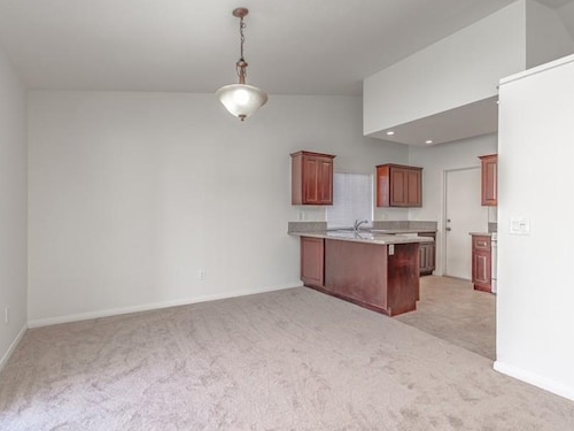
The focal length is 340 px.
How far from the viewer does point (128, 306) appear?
13.9 feet

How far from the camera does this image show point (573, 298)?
213 cm

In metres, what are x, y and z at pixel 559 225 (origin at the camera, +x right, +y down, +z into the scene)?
(1.79, 0.07, 2.18)

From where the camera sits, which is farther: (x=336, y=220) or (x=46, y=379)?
(x=336, y=220)

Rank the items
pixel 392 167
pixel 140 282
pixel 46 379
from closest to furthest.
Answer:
pixel 46 379 < pixel 140 282 < pixel 392 167

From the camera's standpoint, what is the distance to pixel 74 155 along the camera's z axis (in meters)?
3.96

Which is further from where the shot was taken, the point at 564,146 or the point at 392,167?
the point at 392,167

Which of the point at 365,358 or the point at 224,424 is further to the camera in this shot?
the point at 365,358

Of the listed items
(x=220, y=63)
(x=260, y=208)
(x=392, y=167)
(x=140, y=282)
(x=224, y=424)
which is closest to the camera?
(x=224, y=424)

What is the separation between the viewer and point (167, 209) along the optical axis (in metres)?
4.44

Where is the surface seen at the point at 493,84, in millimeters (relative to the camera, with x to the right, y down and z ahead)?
(1787, -1133, 2909)

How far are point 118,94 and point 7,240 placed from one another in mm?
2085

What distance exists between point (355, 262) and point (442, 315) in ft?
3.89

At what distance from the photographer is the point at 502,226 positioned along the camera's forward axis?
8.26 feet

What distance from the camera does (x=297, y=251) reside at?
5.44 meters

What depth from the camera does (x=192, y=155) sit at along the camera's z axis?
459 centimetres

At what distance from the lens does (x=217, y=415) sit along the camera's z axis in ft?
6.69

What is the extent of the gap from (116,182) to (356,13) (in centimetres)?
321

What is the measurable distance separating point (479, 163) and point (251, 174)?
3.88 meters

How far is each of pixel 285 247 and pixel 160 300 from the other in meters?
1.92

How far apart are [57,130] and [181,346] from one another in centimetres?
277

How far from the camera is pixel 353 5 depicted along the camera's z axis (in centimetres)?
267

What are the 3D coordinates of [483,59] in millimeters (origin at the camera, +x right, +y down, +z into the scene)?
(1739, -1377, 2966)
